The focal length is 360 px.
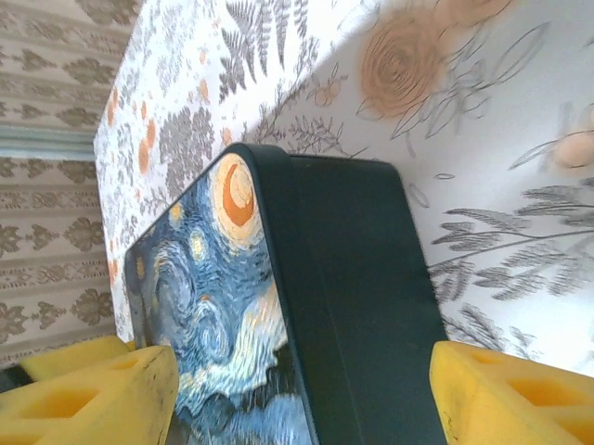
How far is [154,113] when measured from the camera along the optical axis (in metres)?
0.396

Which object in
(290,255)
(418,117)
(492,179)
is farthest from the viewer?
(418,117)

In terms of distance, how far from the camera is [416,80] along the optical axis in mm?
148

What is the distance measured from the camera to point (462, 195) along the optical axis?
0.445 ft

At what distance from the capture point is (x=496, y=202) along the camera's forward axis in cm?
12.7

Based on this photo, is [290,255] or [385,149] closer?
[290,255]

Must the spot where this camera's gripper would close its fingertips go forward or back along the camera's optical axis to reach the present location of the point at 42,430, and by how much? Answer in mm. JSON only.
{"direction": "back", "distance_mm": 35}

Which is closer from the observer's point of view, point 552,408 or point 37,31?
point 552,408

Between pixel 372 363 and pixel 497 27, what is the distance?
120 mm

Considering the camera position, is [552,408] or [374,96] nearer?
[552,408]

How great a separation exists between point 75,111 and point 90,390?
0.717m

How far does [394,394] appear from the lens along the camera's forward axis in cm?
11.5

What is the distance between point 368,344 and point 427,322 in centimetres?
3.6

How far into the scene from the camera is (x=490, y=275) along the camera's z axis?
0.425ft

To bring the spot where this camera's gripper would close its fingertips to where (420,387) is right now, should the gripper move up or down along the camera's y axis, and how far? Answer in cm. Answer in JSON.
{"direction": "down", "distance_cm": 2.1}

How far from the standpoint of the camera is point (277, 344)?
0.343 ft

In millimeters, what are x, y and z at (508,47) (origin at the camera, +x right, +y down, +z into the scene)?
(70, -59, 121)

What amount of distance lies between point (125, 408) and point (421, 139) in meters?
0.134

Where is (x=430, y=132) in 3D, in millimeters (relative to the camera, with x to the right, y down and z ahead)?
(52, -36, 145)

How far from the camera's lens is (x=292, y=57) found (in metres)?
0.208

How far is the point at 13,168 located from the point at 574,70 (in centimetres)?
82.7

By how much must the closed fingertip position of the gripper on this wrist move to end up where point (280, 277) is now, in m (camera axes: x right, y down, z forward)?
(-0.007, -0.020, 0.009)

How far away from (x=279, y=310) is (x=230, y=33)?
231 millimetres

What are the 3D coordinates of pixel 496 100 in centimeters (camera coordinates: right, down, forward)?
(6.8, -4.2, 12.5)

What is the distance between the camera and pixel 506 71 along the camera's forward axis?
122 millimetres

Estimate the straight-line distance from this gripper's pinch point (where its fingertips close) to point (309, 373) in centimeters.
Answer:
0.7

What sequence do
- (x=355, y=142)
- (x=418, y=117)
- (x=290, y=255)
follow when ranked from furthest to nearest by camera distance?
(x=355, y=142)
(x=418, y=117)
(x=290, y=255)
